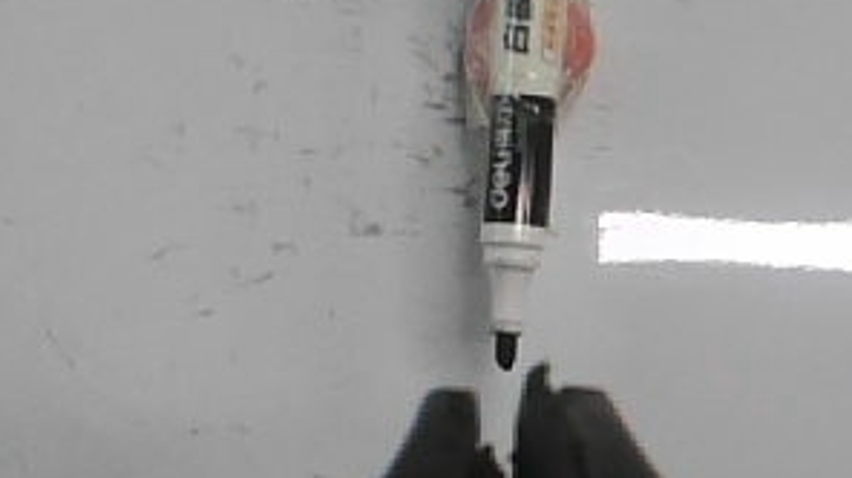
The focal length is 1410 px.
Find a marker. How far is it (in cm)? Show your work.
Location: (531, 44)
Opposite edges: (464, 51), (594, 51)
Span in the image = 594 - 464 = 130 px
Actual span ≈ 2.9 cm
Depth = focal length · actual span / span in the image = 1410 · 2.9 / 130 = 31.5 cm
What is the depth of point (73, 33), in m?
0.328
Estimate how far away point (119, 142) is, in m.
0.326
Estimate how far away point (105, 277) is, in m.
0.323
